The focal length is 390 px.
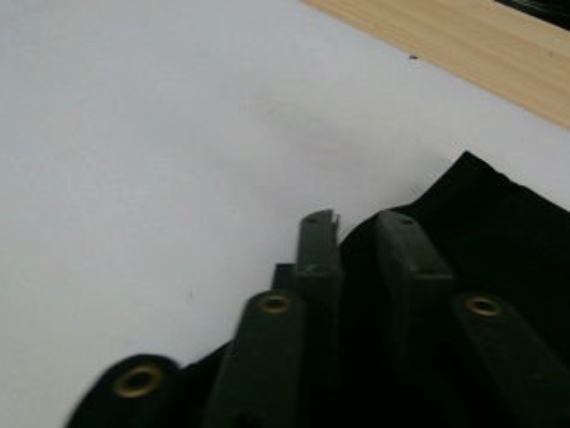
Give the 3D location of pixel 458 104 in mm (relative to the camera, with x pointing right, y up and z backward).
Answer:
(67, 42, -144)

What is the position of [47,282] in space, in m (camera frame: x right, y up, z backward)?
(-0.069, -0.020, -0.118)

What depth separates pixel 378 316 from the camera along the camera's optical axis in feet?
0.273

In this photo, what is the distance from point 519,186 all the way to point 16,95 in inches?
7.31

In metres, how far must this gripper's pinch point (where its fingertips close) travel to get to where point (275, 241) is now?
0.023

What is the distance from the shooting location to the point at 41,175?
5.46 inches

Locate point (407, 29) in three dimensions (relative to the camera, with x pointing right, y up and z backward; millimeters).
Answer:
(65, 99, -202)

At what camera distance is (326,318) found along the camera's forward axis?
2.74 inches

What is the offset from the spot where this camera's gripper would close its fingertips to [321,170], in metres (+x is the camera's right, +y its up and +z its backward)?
(-0.005, 0.021, -0.021)

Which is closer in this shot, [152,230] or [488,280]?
[488,280]

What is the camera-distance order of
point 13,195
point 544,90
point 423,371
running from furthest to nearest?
point 544,90
point 13,195
point 423,371

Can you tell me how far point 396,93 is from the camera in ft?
0.488

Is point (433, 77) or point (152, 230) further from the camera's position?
point (433, 77)

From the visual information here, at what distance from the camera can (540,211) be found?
99mm

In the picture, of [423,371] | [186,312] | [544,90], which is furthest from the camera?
[544,90]

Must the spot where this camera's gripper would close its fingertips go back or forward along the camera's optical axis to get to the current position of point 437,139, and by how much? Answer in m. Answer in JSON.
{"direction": "forward", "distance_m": 0.025}

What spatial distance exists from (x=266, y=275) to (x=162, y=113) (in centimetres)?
7.8

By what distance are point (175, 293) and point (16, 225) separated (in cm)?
5.9

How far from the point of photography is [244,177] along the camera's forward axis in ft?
0.436

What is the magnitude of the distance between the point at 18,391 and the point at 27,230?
0.048 meters

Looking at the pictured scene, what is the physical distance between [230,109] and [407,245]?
97mm

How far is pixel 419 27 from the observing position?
20.2cm

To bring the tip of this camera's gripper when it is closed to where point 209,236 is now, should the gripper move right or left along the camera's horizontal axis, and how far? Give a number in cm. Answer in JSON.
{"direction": "left", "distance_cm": 4.1}

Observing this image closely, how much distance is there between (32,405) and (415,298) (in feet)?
0.321

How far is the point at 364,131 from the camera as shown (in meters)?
0.140

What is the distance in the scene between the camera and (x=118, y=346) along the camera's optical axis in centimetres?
10.7
